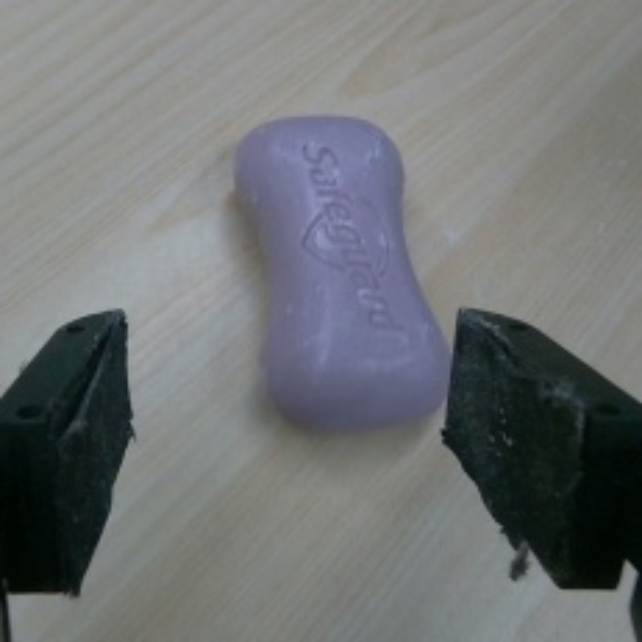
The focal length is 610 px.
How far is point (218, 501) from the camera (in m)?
0.161
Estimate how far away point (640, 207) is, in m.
0.219
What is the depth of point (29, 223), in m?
0.183
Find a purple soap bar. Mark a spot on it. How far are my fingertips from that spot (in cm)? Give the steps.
Where the fingertips would meet: pixel (296, 348), depth ≈ 11.4 cm
Purple soap bar: pixel (357, 351), depth ≈ 14.9 cm
Ahead = object depth − fingertip depth = 14.9 − 11.4 = 3.5 cm
Right of the fingertips ≈ 1.8 cm
Down from the fingertips ≈ 0.3 cm
Total distance = √(ahead² + right² + down²) = √(3.5² + 1.8² + 0.3²) = 3.9 cm
